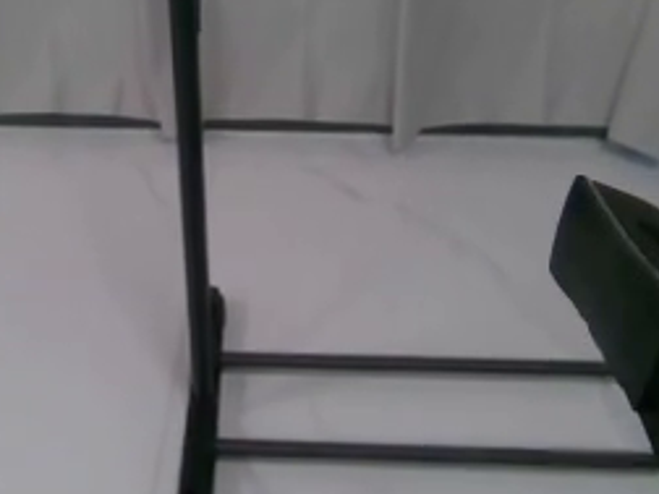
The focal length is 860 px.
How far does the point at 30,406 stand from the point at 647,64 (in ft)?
3.63

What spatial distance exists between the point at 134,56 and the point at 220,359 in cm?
64.0

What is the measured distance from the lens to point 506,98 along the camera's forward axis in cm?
156.3

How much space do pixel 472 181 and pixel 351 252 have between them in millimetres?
287

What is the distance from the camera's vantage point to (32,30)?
1430 mm

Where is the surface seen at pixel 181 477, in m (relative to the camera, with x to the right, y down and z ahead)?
(-0.157, 0.244, 0.893)

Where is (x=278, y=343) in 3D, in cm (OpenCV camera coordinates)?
(-7.0, 12.7, 113.0)

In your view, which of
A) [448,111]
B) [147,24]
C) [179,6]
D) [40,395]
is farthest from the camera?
[448,111]

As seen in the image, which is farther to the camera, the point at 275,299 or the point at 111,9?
the point at 111,9

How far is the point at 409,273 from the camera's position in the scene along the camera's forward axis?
49.92 inches

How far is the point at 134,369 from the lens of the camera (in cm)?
106.1

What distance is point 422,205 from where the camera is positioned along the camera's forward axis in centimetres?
141.3

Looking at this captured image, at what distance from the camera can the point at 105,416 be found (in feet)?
3.27

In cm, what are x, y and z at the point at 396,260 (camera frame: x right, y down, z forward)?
(9.2, 1.9, 128.8)

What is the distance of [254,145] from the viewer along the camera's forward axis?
152.7 cm

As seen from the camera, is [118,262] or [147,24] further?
[147,24]

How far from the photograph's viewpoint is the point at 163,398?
1030mm

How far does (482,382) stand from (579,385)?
0.11 m

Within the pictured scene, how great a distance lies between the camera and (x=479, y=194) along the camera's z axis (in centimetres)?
144.3

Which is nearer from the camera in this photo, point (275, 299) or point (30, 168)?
point (275, 299)

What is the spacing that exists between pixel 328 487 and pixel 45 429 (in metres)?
0.33

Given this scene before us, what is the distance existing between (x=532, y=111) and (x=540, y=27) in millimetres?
153

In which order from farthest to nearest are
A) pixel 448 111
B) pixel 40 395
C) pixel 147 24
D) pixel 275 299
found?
pixel 448 111
pixel 147 24
pixel 275 299
pixel 40 395
